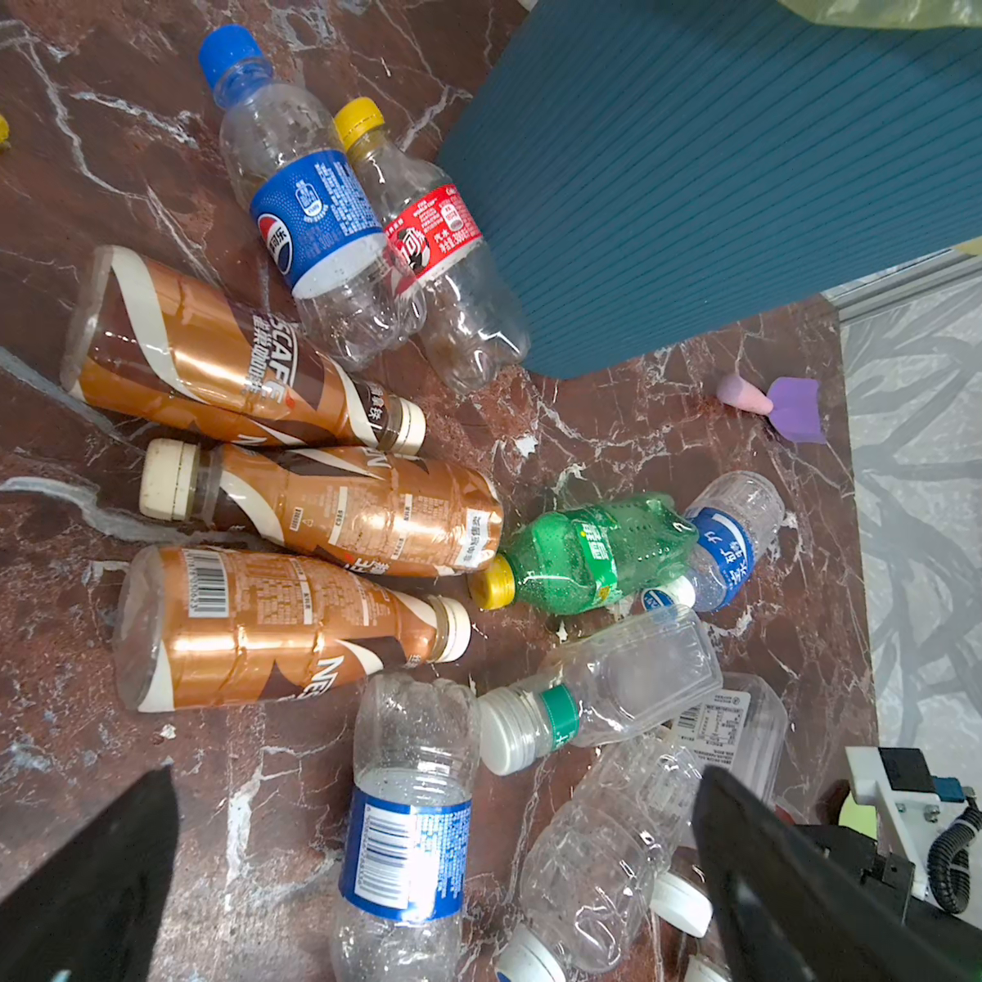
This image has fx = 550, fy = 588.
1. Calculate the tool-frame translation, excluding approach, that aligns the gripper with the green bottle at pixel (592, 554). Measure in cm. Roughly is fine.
Right 10 cm; down 9 cm
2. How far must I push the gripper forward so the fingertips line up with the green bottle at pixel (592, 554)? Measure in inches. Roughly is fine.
9 in
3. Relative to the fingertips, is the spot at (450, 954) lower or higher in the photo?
Lower
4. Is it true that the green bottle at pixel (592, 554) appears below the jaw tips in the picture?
No
